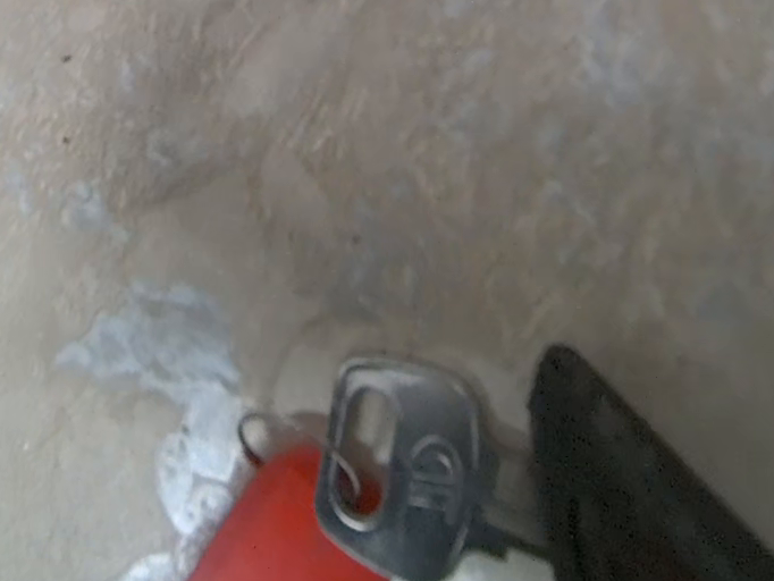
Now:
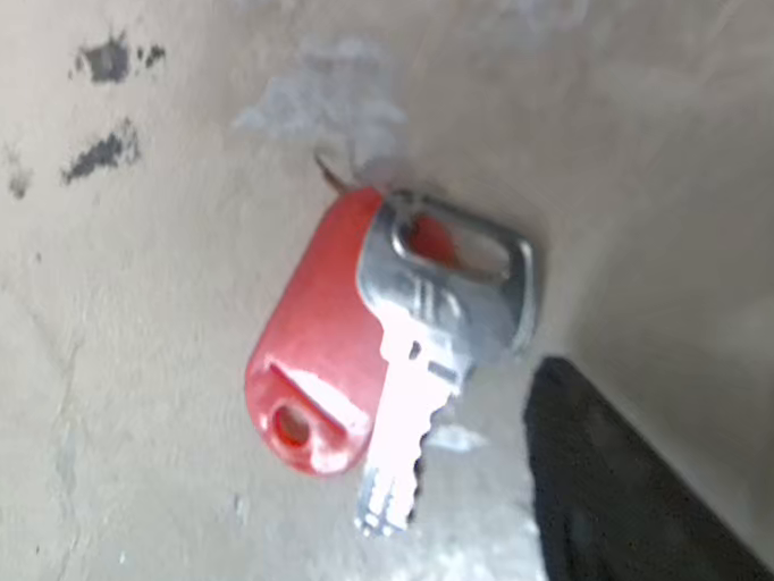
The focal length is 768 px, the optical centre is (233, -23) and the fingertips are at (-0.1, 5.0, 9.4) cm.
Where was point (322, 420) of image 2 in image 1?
out of view
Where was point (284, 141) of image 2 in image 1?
[110, 384]
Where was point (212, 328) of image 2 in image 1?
[26, 579]
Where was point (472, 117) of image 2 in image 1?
[304, 385]
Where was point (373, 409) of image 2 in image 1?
out of view
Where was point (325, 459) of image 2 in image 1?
out of view
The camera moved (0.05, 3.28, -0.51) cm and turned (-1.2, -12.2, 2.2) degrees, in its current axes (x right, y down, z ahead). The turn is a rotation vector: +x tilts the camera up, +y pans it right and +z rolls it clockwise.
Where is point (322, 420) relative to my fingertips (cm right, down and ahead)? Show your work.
Match in image 1: out of view, so can't triangulate
Depth by eye ≈ 11.5 cm
Right of the camera ≈ 1.3 cm
Down from the camera ≈ 6.2 cm
From the fingertips = (right, down, depth) − fingertips = (1.3, 6.2, 11.5) − (-0.1, 5.0, 9.4) = (1.4, 1.2, 2.1) cm
Would closing now pinch that exact spot? no
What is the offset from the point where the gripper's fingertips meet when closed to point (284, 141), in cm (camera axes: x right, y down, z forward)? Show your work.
Match in image 1: (110, 384)
Lens distortion: small
Corrected for the turn = (110, 384) rotated by (1.2, 12.2, -2.2) degrees = (290, 361)
Shift in y = 361 − 141 = 220 px
Pixels from centre = 361 − (-23) = 384 px
Depth = (focal length × move down − pixels from centre × move ahead) / shift = (768 × 3.28 − 384 × (-0.51)) / 220 = (2519.04 − (-195.84)) / 220 = 2714.88 / 220 = 12.3 cm
Right of the camera = (x − centre x) × depth / focal length = (284 − 233) × 12.3 / 768 = 0.8 cm
Down from the camera = (y − centre y) × depth / focal length = (141 − (-23)) × 12.3 / 768 = 2.6 cm
From the fingertips = (right, down, depth) − fingertips = (0.8, 2.6, 12.3) − (-0.1, 5.0, 9.4) = (0.9, -2.4, 2.9) cm
Would closing now pinch that exact spot? no
